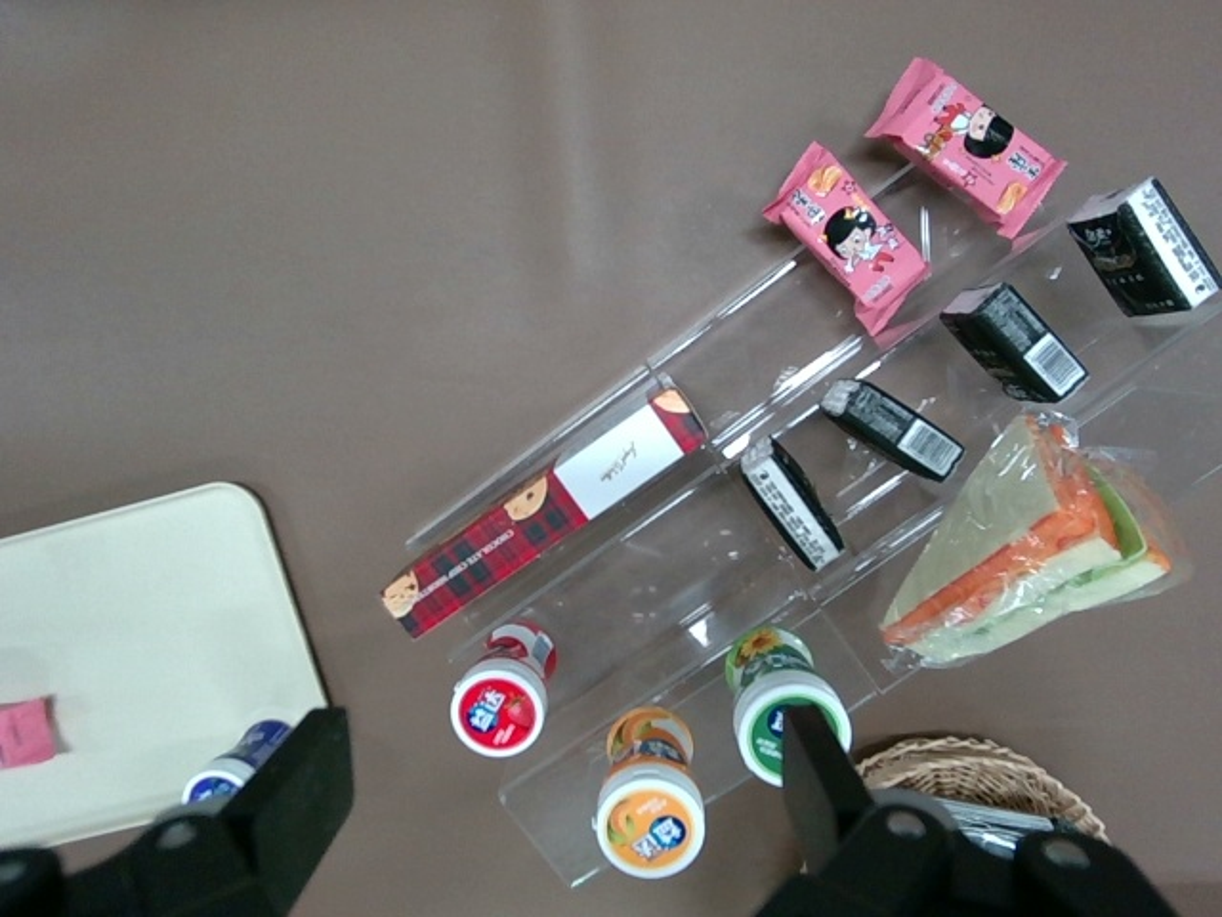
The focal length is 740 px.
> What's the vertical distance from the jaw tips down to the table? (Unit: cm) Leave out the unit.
42.4
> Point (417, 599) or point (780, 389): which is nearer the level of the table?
point (780, 389)
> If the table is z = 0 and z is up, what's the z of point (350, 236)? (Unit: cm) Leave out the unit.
0.0
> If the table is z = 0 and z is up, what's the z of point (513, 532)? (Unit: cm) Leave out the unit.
11.2
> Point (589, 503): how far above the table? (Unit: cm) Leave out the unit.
11.2
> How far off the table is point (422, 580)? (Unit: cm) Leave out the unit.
11.2
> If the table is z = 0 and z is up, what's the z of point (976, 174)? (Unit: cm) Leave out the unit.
6.6
